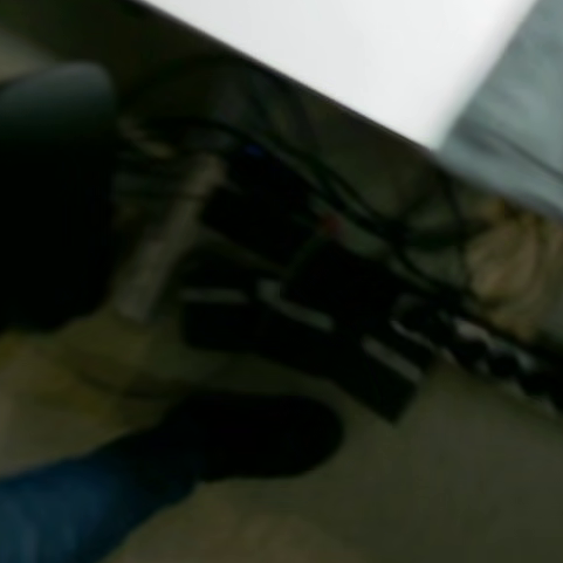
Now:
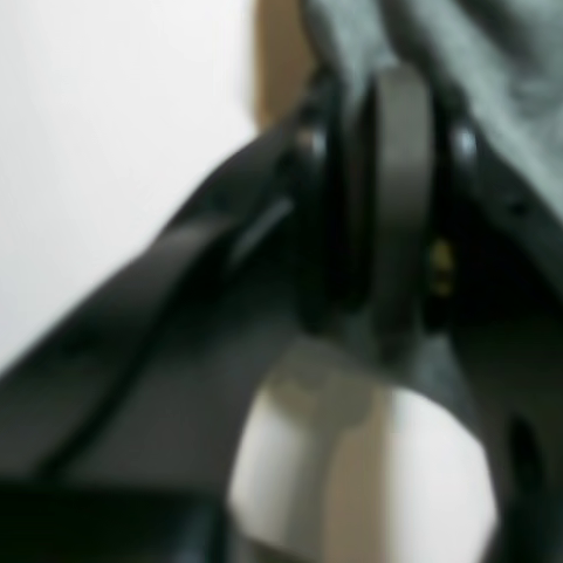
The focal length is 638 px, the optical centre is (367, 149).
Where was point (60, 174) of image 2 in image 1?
out of view
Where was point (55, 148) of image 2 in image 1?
out of view
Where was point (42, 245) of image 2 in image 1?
[447, 41]
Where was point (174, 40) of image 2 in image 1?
out of view
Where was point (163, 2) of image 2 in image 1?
out of view
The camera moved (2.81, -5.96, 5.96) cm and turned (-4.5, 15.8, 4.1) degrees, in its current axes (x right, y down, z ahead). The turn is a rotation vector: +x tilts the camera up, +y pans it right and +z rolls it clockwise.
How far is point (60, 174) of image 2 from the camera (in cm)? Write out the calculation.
In image 1: out of view, so can't triangulate
Estimated depth ≈ 11.3 cm
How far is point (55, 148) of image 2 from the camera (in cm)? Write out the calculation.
In image 1: out of view, so can't triangulate
Estimated depth ≈ 11.3 cm
